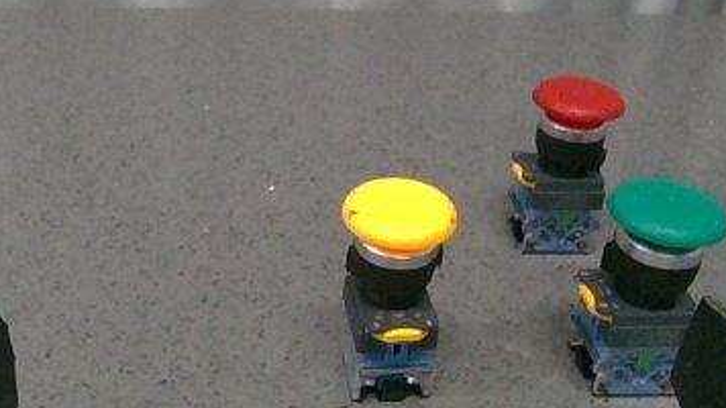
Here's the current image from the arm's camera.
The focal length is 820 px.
Along the camera's viewing axis, the yellow cap near (x=402, y=215) is 0.271 m out.
Along the camera's viewing axis, the green button near (x=663, y=213) is 0.274 m out.
Along the camera's viewing axis, the red-capped button near (x=578, y=103) is 0.348 m out.
The left-right offset of the yellow cap near (x=402, y=215) with respect to the end effector is 0.039 m right.
In this image, the green button near (x=663, y=213) sits on the gripper's right.
The lateral shift required before the jaws line up with the red-capped button near (x=578, y=103) is 0.129 m right.
